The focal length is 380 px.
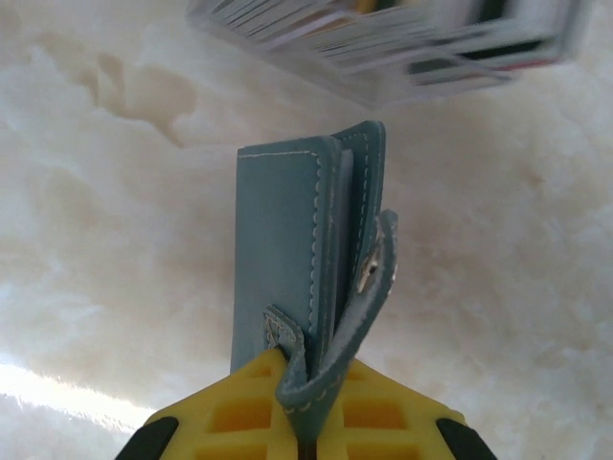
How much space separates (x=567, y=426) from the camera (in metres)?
0.246

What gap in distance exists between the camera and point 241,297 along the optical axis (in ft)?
0.473

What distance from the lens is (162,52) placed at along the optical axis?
15.5 cm

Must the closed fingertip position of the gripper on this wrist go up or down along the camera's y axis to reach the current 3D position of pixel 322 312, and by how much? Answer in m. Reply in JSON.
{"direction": "up", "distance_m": 0.018}

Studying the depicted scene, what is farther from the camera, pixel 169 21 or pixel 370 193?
pixel 169 21

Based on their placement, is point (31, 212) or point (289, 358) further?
point (31, 212)

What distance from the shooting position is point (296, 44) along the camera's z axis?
0.158 metres

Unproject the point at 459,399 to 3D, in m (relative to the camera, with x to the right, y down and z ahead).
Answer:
(0.088, 0.095, 0.215)

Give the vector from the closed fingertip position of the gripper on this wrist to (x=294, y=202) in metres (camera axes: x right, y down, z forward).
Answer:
(-0.004, -0.043, 0.005)

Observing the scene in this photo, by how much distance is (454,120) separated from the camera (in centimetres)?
20.6

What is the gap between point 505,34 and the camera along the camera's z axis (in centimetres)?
12.3

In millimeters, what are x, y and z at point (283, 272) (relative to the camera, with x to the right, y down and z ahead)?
(-7, 11, 105)

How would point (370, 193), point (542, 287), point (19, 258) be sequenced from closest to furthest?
point (370, 193) < point (19, 258) < point (542, 287)

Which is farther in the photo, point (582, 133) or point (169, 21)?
point (582, 133)

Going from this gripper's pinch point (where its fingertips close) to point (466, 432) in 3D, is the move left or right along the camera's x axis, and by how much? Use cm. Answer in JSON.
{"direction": "right", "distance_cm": 2.4}

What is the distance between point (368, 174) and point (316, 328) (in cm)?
3.6

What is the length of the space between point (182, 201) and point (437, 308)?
144 millimetres

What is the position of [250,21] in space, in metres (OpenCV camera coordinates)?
(-0.023, -0.087, 0.154)

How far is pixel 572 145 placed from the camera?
0.237 m

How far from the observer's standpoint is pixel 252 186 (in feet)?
0.426

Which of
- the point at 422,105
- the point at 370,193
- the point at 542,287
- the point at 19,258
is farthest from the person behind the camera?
the point at 542,287

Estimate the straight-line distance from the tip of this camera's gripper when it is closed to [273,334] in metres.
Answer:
0.017

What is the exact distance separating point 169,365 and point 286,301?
0.088m

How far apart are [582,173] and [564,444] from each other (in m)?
0.178

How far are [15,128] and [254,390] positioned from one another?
137 mm

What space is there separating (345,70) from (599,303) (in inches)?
9.14

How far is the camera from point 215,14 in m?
0.161
